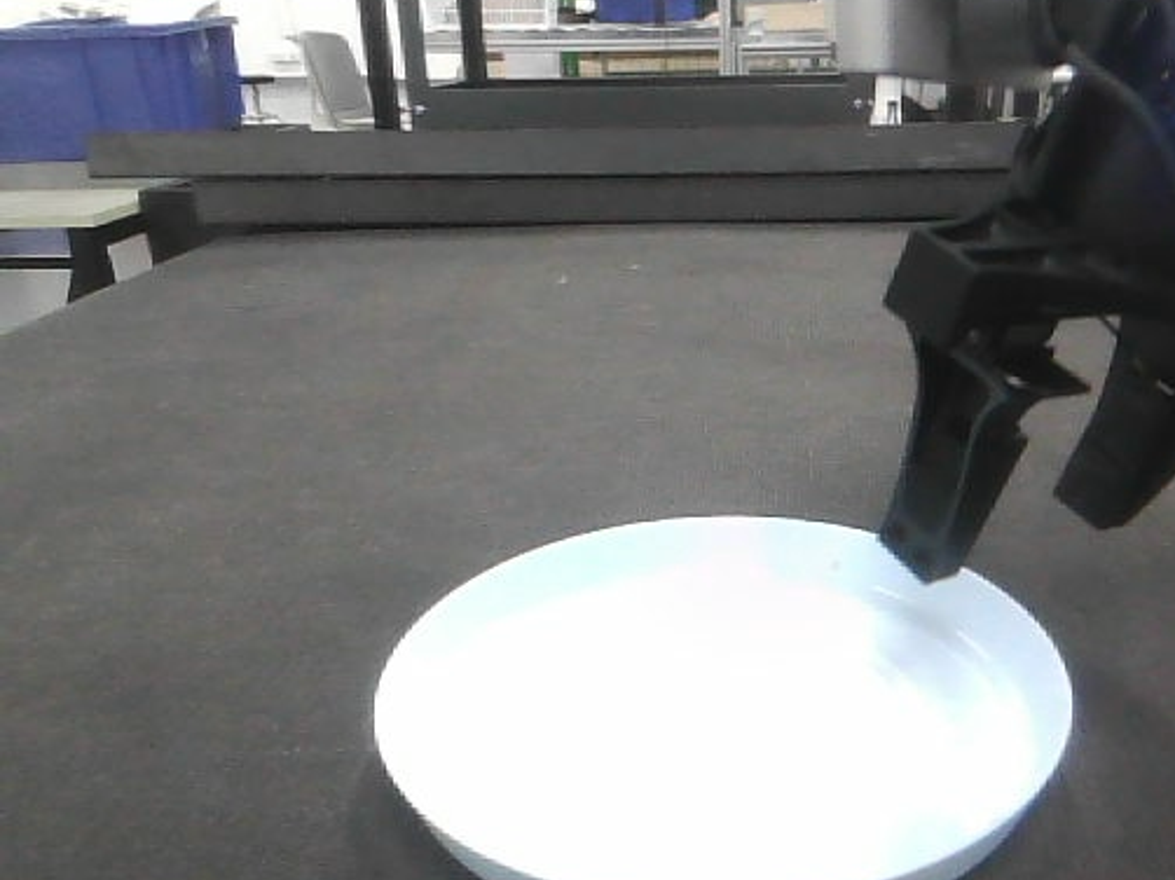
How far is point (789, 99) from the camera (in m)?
1.74
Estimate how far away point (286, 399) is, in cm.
60.6
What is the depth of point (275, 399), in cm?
60.6
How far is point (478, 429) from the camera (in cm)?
54.8
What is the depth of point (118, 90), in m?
1.59
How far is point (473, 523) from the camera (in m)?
0.45
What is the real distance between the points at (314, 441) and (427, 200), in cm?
54.1
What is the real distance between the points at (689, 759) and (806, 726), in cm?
3.5
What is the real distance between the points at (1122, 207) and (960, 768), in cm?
14.4
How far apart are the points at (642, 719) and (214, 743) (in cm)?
11.9
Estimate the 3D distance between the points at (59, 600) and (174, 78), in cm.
150.8
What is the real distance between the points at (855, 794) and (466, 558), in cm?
19.5
